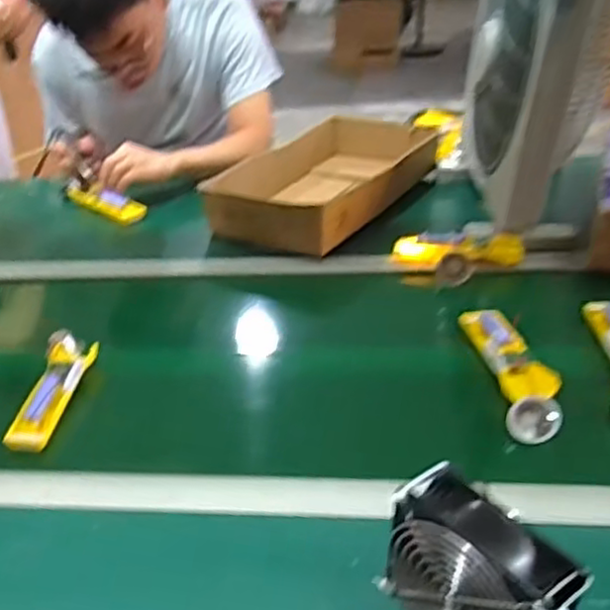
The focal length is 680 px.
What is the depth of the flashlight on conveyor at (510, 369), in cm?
73.5
